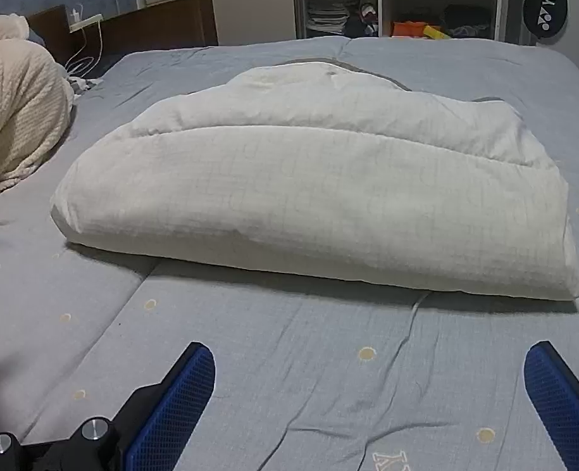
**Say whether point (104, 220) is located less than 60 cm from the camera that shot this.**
Yes.

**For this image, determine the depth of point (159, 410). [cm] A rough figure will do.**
9 cm.

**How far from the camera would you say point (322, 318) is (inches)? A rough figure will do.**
12 in.

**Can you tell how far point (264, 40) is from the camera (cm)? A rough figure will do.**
164 cm.

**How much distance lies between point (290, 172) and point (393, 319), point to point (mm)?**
146 mm.

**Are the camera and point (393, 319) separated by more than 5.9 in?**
Yes.

